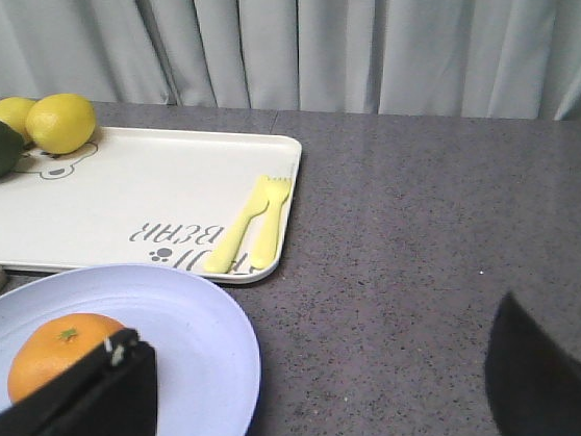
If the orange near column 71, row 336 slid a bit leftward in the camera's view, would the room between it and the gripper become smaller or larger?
larger
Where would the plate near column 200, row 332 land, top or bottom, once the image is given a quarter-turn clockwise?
top
